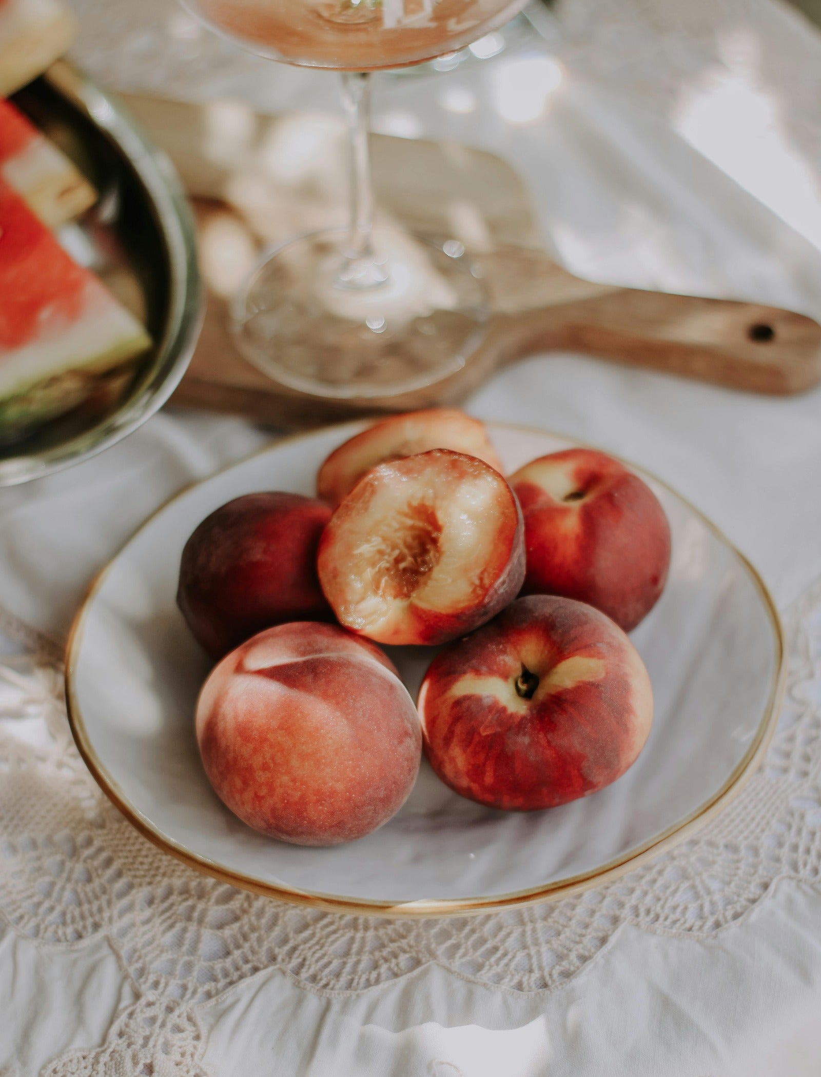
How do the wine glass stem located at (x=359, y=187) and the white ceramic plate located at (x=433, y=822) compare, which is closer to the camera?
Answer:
white ceramic plate
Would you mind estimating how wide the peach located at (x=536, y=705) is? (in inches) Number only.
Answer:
2.6
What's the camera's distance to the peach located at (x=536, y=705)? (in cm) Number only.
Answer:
40.9
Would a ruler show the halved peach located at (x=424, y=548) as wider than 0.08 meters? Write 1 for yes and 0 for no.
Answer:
0
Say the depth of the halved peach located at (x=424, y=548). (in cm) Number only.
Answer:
43.7
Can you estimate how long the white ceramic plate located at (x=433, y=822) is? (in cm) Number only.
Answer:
20.4
